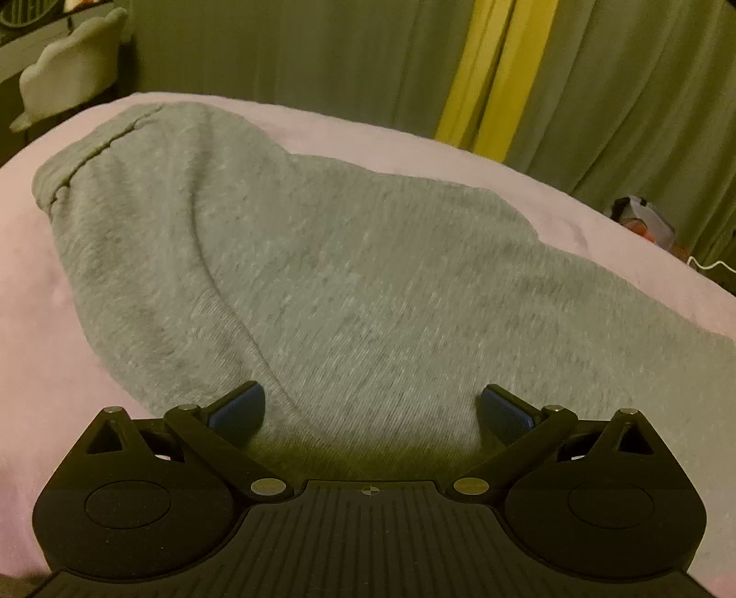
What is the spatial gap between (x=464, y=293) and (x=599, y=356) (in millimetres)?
108

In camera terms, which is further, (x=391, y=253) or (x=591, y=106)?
(x=591, y=106)

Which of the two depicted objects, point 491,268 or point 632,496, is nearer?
point 632,496

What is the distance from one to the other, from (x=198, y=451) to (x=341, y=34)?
43.36 inches

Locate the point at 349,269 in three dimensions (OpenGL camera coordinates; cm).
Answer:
(-1.6, 2.1, -20.0)

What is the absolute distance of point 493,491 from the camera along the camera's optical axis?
6.0 cm

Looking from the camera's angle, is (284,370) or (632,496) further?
(284,370)

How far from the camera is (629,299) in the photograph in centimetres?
23.5

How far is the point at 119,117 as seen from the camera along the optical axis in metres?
0.195

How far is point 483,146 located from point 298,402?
3.433 ft

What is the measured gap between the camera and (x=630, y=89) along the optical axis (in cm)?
67.6

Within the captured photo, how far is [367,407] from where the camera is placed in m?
0.151

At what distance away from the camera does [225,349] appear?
15.3 centimetres

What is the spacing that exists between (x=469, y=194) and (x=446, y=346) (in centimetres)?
12.5

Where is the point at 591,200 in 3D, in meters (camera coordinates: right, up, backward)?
(0.762, 0.372, -1.007)

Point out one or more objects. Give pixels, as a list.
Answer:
- pale chair (69, 65)
- pink bedcover (42, 368)
- white cable (717, 265)

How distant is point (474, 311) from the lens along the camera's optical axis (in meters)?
0.196

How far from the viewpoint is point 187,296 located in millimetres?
166
